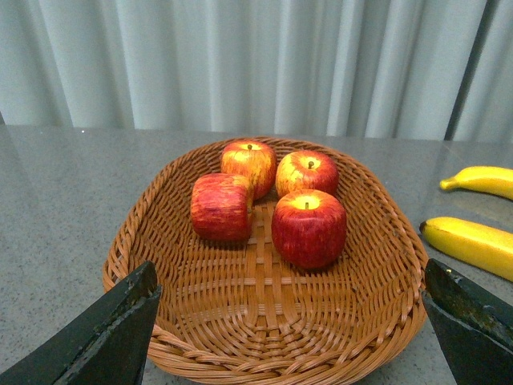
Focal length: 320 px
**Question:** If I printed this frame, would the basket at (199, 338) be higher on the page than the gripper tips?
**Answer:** no

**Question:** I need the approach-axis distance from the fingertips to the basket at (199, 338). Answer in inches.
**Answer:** 2.8 inches

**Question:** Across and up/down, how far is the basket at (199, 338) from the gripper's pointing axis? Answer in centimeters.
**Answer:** left 5.0 centimeters, down 13.5 centimeters

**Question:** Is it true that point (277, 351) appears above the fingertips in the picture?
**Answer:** no

